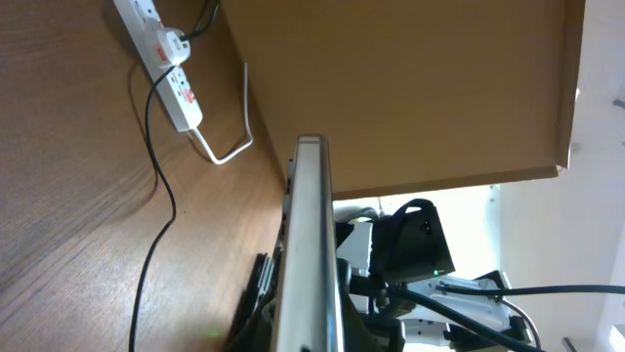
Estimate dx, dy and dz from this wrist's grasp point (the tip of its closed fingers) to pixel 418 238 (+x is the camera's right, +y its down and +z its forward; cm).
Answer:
(8.8, 1.7, 16.5)

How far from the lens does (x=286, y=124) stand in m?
0.913

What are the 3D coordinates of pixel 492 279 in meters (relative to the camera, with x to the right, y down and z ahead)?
(0.249, 0.142, 0.436)

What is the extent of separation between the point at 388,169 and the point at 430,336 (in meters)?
0.536

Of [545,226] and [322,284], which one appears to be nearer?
[322,284]

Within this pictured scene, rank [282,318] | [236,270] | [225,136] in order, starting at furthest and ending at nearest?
[225,136] > [236,270] > [282,318]

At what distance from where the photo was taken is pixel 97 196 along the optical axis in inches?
13.77

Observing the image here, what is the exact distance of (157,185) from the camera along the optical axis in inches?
17.62

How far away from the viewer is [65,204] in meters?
0.314

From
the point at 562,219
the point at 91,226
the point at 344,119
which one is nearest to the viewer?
the point at 91,226

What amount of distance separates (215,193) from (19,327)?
35.1 centimetres

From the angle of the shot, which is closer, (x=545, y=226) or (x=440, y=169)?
(x=440, y=169)

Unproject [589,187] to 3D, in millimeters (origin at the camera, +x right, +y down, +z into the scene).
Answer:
(2329, 88, 2642)

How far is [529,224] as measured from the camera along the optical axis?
291.4 cm

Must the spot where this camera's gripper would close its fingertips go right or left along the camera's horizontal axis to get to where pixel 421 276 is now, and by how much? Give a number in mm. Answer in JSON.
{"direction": "right", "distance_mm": 89}

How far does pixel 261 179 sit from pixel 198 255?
341 millimetres

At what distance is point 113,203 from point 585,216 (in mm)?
3578

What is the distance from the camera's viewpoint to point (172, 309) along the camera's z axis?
0.428m

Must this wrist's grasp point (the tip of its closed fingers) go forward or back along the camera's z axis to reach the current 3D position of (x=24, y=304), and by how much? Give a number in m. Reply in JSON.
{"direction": "forward", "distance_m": 0.170}

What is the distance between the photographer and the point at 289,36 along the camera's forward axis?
0.789 m

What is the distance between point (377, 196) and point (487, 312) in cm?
61.3

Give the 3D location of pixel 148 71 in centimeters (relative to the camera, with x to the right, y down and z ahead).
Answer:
(-24.6, -15.7, 47.2)

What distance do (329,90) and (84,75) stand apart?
1.901ft

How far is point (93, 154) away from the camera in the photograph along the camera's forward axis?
355 millimetres

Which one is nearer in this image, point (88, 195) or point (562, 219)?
point (88, 195)

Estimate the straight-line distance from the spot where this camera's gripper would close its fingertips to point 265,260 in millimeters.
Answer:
657

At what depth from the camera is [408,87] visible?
2.647 feet
